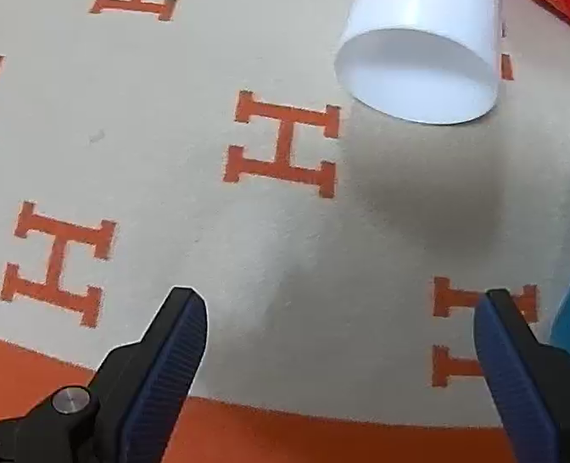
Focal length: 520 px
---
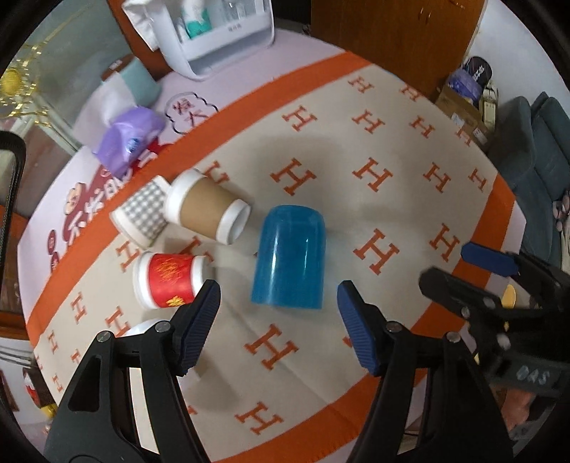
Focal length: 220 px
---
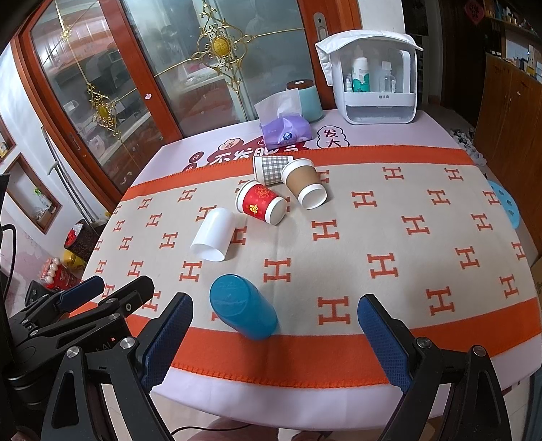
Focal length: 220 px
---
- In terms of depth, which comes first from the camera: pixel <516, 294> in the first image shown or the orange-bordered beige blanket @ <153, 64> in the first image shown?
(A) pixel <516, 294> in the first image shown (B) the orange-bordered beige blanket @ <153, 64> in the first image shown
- (A) pixel <516, 294> in the first image shown
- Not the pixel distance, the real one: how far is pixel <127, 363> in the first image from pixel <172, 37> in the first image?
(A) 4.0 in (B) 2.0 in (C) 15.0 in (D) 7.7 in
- (D) 7.7 in
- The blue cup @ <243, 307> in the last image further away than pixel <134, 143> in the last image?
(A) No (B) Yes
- (A) No
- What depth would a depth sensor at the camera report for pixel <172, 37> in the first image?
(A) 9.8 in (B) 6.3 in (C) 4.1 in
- (A) 9.8 in
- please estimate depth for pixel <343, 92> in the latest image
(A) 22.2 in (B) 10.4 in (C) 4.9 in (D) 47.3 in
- (A) 22.2 in
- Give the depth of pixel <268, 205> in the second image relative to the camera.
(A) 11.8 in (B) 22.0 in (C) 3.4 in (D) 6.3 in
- (A) 11.8 in
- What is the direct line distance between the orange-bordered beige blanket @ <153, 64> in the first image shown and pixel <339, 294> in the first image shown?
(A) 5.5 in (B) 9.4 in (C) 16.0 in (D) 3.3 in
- (A) 5.5 in
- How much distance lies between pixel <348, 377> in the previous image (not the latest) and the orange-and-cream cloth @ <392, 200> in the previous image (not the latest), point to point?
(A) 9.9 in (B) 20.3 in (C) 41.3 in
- (A) 9.9 in
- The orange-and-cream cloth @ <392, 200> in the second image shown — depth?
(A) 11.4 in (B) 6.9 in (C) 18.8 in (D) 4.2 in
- (A) 11.4 in
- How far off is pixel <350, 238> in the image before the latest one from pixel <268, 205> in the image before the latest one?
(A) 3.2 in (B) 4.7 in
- (B) 4.7 in
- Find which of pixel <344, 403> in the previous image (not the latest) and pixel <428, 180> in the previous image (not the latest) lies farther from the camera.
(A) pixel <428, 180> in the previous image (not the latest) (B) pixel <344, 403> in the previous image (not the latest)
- (A) pixel <428, 180> in the previous image (not the latest)
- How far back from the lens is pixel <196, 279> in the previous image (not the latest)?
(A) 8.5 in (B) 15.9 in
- (A) 8.5 in
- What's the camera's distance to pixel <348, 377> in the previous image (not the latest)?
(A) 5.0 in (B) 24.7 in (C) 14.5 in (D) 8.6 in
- (D) 8.6 in
